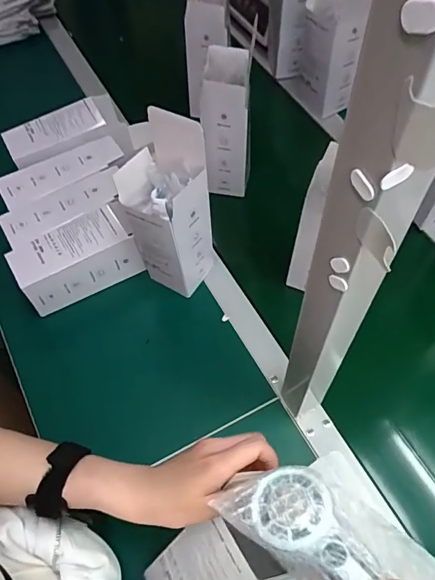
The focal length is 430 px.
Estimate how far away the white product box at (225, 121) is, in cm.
66.8
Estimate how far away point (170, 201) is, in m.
0.524
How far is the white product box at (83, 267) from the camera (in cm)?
63.6
